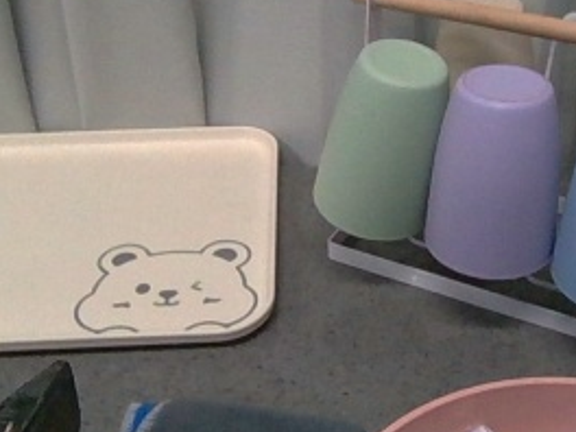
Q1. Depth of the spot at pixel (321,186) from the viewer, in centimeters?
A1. 54.4 centimeters

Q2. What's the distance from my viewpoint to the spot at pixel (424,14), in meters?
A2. 0.556 meters

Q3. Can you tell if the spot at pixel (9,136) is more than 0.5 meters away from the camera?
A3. yes

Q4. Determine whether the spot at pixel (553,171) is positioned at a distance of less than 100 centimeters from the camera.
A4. yes

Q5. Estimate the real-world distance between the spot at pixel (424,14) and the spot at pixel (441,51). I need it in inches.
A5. 1.2 inches

